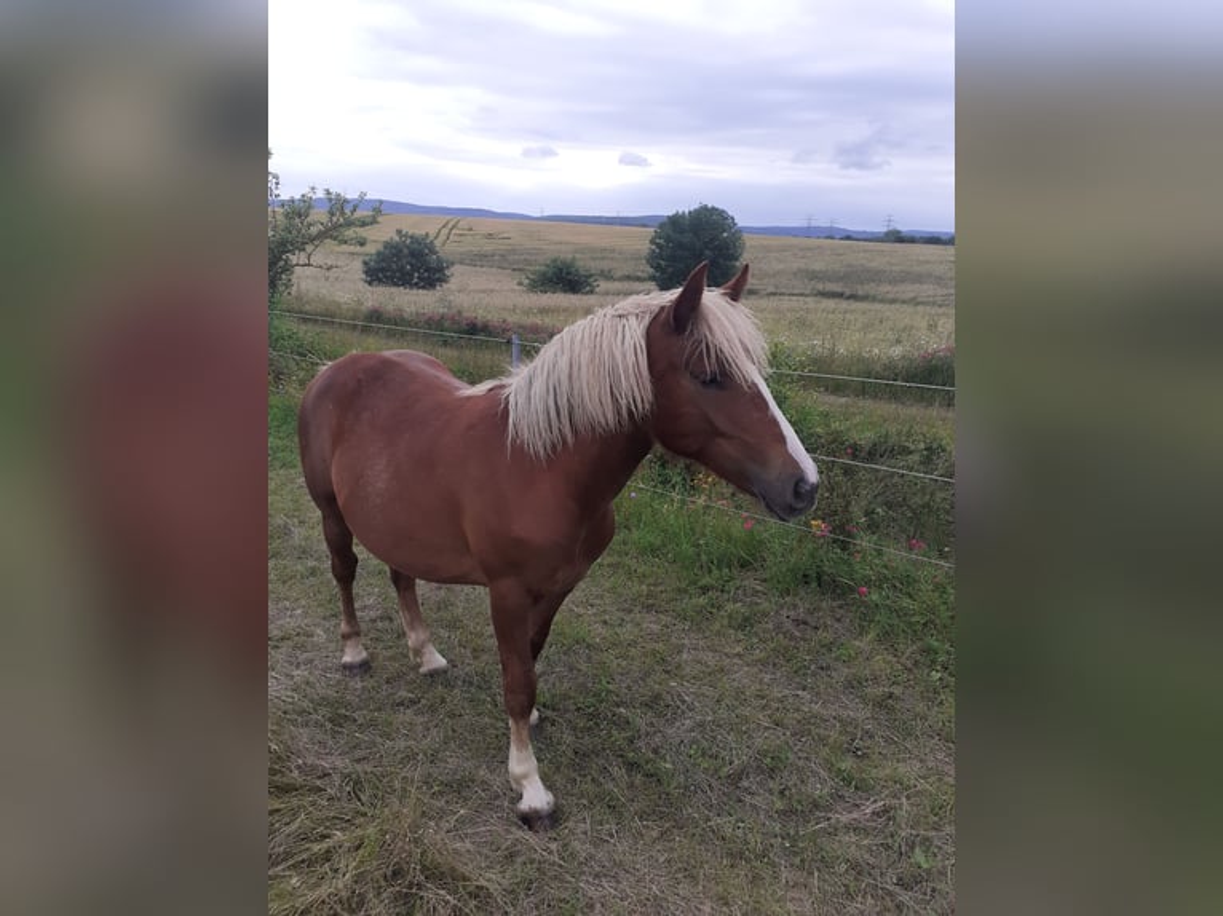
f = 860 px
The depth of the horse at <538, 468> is 290.5 centimeters.
